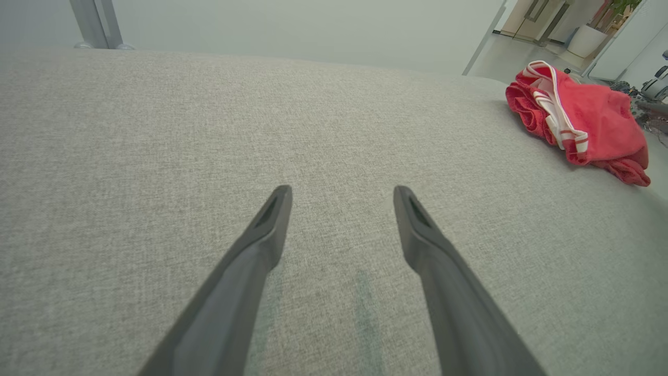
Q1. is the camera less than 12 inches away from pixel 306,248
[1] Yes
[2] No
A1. 1

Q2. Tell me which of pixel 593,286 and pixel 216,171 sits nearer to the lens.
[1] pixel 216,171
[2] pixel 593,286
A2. 1

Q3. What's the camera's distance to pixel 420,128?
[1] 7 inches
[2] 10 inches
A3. 2

